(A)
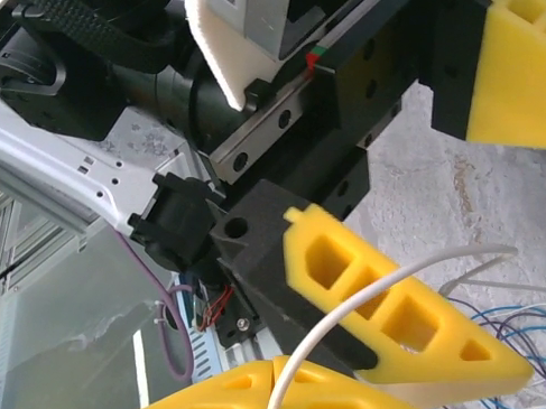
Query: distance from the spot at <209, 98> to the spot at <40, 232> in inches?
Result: The Euclidean distance from the spot at <209, 98> to the spot at <40, 232> measures 34.9 in.
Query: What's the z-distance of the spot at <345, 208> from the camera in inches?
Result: The estimated depth of the spot at <345, 208> from the camera is 6.7 in.
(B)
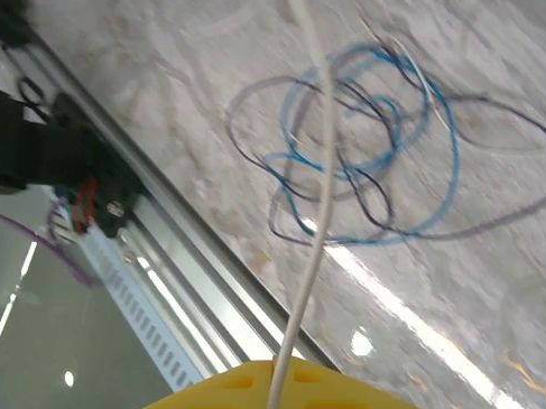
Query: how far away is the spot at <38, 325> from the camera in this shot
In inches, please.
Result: The picture puts the spot at <38, 325> at a depth of 21.2 in.
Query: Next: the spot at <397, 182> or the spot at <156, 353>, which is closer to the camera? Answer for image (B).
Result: Between the spot at <397, 182> and the spot at <156, 353>, the one closer to the camera is the spot at <397, 182>.
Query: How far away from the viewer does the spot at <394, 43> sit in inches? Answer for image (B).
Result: The scene depth at the spot at <394, 43> is 10.7 in.
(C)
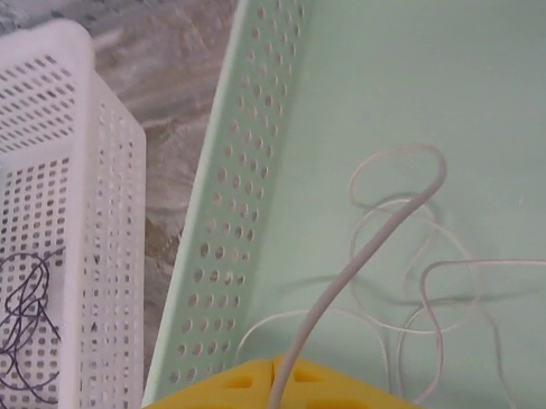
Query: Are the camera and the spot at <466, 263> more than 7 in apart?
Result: Yes.
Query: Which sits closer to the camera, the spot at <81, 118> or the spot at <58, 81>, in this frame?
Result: Of the spot at <81, 118> and the spot at <58, 81>, the camera is closer to the spot at <81, 118>.
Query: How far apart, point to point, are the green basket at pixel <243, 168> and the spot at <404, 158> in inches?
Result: In the real scene, the green basket at pixel <243, 168> and the spot at <404, 158> are separated by 4.0 in, point to point.
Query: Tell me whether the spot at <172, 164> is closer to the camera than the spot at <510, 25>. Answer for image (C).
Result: No.
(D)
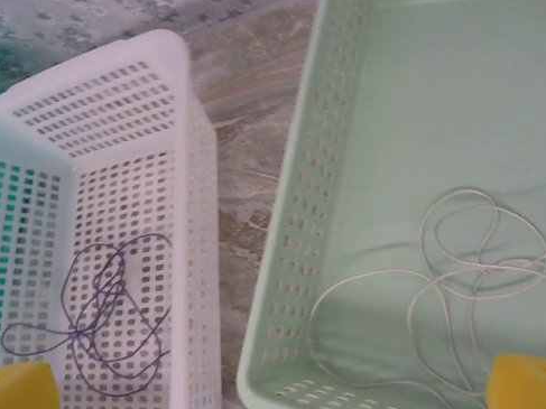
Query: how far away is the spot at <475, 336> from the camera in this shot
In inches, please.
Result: By my estimate, the spot at <475, 336> is 11.1 in from the camera.
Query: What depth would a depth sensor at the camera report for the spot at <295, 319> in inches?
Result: The picture puts the spot at <295, 319> at a depth of 12.0 in.
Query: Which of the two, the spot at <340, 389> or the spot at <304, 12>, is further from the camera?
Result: When the spot at <340, 389> and the spot at <304, 12> are compared by camera distance, the farther is the spot at <304, 12>.
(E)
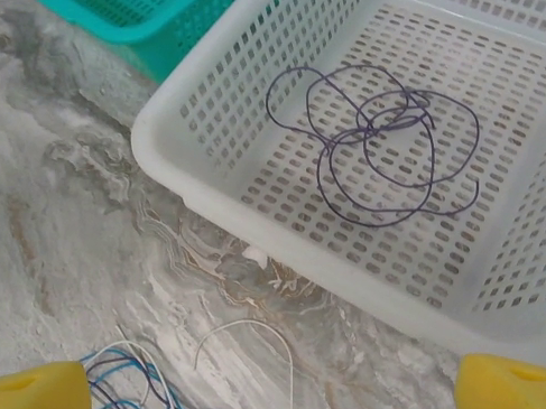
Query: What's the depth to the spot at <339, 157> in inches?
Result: The spot at <339, 157> lies at roughly 14.2 in from the camera.
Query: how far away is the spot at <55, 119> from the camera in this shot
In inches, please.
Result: From the viewpoint of this photo, the spot at <55, 119> is 16.3 in away.
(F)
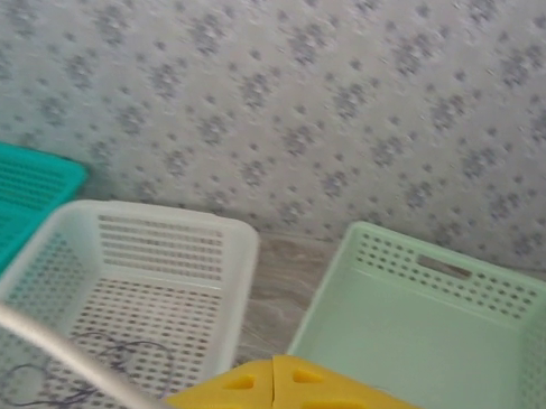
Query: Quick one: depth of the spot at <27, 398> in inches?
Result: The spot at <27, 398> is at a depth of 18.4 in.
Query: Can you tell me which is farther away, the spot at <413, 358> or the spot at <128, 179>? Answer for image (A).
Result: For the spot at <413, 358> versus the spot at <128, 179>, the deeper object is the spot at <128, 179>.
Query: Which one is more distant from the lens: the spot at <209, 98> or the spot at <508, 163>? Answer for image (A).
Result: Between the spot at <508, 163> and the spot at <209, 98>, the one that lies farther from the camera is the spot at <508, 163>.
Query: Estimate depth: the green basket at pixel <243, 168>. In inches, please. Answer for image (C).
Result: The green basket at pixel <243, 168> has a depth from the camera of 10.8 in.
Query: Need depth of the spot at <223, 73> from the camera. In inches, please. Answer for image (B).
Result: The z-distance from the camera to the spot at <223, 73> is 14.0 in.
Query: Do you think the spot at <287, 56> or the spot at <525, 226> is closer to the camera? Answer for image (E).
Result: Of the spot at <287, 56> and the spot at <525, 226>, the lower depth value goes to the spot at <525, 226>.
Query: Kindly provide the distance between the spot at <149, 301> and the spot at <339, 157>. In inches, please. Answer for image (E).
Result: A straight line from the spot at <149, 301> to the spot at <339, 157> would be 7.4 in long.
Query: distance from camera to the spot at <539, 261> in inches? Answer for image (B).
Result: The z-distance from the camera to the spot at <539, 261> is 8.7 in.
